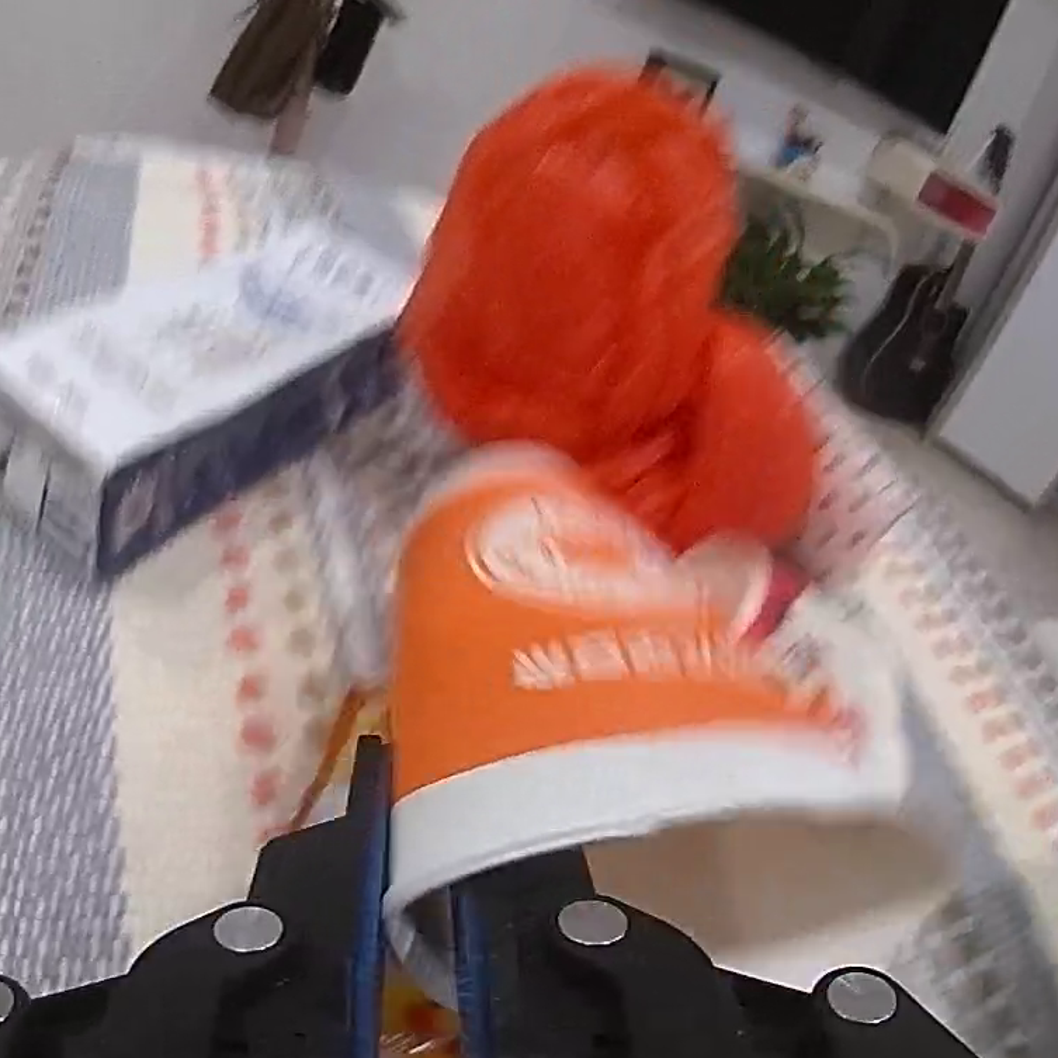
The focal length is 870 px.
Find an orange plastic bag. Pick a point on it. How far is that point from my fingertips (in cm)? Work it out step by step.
Where the fingertips would meet: at (423, 772), depth ≈ 13.1 cm
Orange plastic bag: at (561, 322), depth ≈ 20.2 cm
Ahead = object depth - fingertip depth = 20.2 - 13.1 = 7.1 cm
Right of the fingertips ≈ 3.3 cm
Down from the fingertips ≈ -8.9 cm
Straight-line distance = √(ahead² + right² + down²) = √(7.1² + 3.3² + (-8.9)²) = 11.9 cm
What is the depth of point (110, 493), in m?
0.175
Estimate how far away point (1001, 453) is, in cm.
229.4
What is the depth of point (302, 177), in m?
0.386
